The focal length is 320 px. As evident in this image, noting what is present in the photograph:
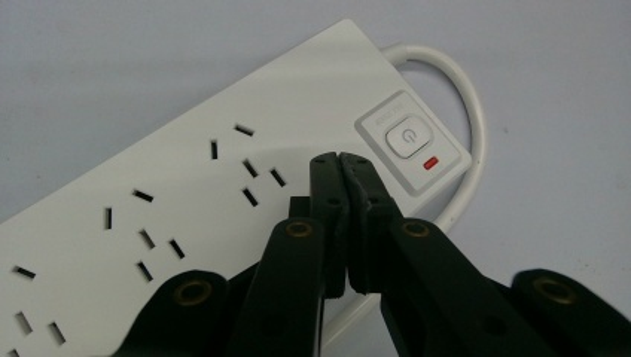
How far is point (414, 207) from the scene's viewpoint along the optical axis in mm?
124

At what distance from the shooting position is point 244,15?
0.538ft

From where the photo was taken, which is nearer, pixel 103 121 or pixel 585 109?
pixel 103 121

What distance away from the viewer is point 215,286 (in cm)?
6.1

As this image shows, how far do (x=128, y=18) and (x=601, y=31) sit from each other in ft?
0.839

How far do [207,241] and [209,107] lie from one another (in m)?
0.051

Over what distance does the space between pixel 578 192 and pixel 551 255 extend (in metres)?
0.036

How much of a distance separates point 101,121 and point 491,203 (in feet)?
0.603

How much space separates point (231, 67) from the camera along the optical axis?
0.514 ft

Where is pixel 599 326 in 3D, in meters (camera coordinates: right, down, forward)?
(0.046, 0.024, 0.052)

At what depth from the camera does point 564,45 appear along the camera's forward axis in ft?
0.583

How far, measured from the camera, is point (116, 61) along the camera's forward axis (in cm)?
15.2

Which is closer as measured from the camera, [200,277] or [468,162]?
[200,277]

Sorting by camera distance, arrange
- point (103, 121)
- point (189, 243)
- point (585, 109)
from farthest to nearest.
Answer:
1. point (585, 109)
2. point (103, 121)
3. point (189, 243)

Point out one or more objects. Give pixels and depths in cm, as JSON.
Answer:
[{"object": "strip", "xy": [185, 185], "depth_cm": 11.8}, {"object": "white switch button", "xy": [405, 137], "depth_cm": 12.7}]

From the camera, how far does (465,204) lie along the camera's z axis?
0.143 metres

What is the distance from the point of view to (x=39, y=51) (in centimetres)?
15.0

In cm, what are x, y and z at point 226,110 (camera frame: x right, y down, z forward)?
(-3.5, -2.7, 12.6)
